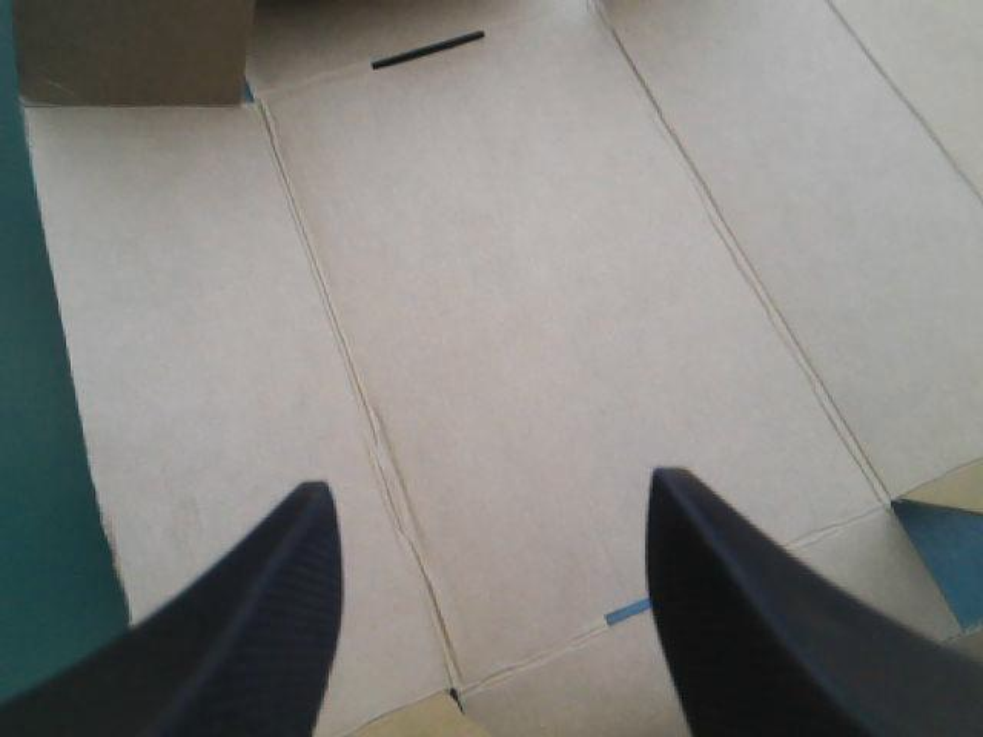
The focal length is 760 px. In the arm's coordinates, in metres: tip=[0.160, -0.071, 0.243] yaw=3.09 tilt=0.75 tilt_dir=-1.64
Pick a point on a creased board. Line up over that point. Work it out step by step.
Creased board: pixel (538, 277)
Where the gripper would land: (485, 594)
Error right in the picture ≈ 0.026 m
Error up in the picture ≈ 0.132 m
Picture right, in the arm's axes = (cos(yaw), sin(yaw)) = (cos(3.09), sin(3.09)) = (-0.999, 0.052)
Picture up, in the arm's axes = (-sin(yaw), cos(yaw)) = (-0.052, -0.999)
Move = error right × picture right + error up × picture up = 0.026 × (-0.999, 0.052) + 0.132 × (-0.052, -0.999) = (-0.033, -0.131) m
Goal = tip + move = (0.160, -0.071) + (-0.033, -0.131) = (0.127, -0.202) m
Distance to move = √((-0.033)² + (-0.131)²) = 0.135 m
Lined up to begin with (within 0.02 m)? 0.135 ≥ 0.02, so no
